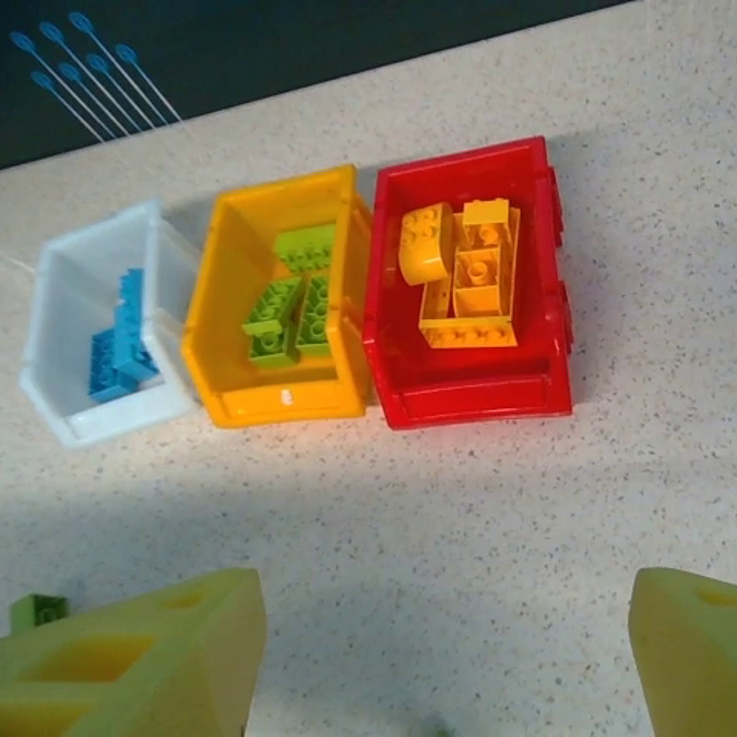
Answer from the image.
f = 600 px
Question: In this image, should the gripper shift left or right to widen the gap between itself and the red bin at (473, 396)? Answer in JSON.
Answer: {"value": "left"}

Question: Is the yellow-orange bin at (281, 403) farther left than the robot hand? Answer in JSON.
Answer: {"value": true}

